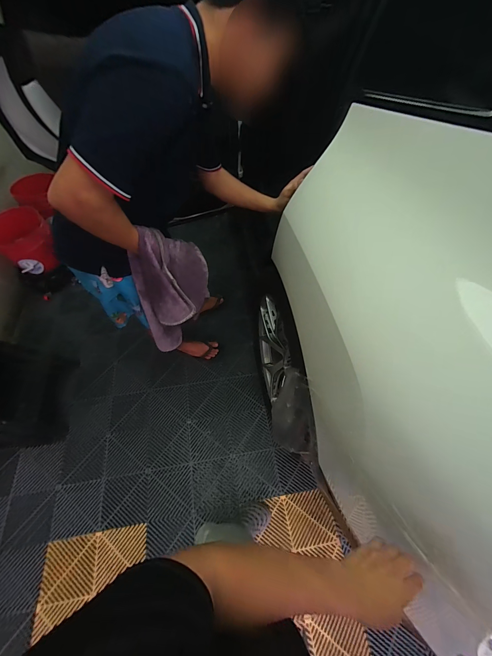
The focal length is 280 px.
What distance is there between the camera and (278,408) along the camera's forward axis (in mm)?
945

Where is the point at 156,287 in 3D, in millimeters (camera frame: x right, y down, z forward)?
(-257, -117, 786)

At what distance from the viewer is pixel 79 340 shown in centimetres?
159.0

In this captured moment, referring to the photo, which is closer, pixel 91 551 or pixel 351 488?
pixel 351 488

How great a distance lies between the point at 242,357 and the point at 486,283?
3.728 ft

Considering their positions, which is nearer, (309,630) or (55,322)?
(309,630)

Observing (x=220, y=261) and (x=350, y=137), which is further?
(x=220, y=261)

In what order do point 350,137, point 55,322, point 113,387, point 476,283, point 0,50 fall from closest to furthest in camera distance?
point 476,283 → point 350,137 → point 0,50 → point 113,387 → point 55,322

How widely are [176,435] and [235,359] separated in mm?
486

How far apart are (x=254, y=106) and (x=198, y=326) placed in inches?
41.66

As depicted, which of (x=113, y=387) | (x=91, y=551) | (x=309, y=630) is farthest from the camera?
(x=113, y=387)

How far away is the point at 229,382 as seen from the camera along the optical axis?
4.808 feet

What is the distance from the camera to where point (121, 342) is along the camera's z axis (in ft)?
4.992

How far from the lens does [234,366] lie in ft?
4.935

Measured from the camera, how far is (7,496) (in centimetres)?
120.5

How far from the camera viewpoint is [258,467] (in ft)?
4.124

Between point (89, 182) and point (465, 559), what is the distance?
3.010ft

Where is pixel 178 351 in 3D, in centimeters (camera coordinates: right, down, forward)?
(-36.7, 12.6, 148.5)

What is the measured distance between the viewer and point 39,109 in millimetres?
931

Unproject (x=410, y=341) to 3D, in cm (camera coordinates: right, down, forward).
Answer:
(36.1, 3.0, 60.4)

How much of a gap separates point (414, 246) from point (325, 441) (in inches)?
20.04

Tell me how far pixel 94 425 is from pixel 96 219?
112.2 centimetres

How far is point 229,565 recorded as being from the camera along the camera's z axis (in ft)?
1.103
